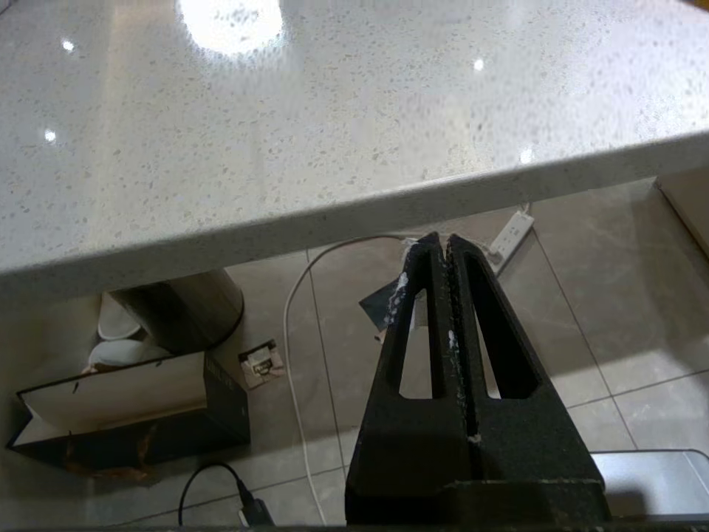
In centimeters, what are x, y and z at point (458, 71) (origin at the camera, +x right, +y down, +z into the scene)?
(7.1, -13.3, 32.0)

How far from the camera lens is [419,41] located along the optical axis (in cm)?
34.0

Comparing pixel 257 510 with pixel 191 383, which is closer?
pixel 191 383

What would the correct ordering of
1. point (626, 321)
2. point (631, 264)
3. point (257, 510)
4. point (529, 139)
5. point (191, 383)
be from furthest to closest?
1. point (631, 264)
2. point (626, 321)
3. point (257, 510)
4. point (191, 383)
5. point (529, 139)

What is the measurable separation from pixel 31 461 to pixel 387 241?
88.8cm

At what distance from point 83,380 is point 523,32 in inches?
36.03

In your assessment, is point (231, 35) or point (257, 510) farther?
point (257, 510)

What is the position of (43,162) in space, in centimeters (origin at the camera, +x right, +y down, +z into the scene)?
(-18.7, -6.3, 30.7)

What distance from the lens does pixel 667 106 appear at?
0.288 m

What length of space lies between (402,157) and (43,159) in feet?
0.720

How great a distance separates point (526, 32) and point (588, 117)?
0.093 m

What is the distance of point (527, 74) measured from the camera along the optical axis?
31.3cm

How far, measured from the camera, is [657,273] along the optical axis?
1.141 meters

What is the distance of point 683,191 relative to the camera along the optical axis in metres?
1.115

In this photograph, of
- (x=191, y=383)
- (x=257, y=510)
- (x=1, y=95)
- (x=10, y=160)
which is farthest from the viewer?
(x=257, y=510)

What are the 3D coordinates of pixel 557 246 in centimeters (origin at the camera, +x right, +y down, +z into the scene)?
(54.1, -5.3, 122.1)

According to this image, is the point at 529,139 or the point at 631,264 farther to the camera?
the point at 631,264

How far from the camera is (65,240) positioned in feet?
0.897

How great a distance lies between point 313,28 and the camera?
0.356m

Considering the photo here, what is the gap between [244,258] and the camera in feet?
0.961

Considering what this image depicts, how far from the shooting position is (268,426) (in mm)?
1054

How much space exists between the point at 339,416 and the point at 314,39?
852 mm

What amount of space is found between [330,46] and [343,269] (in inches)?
36.65
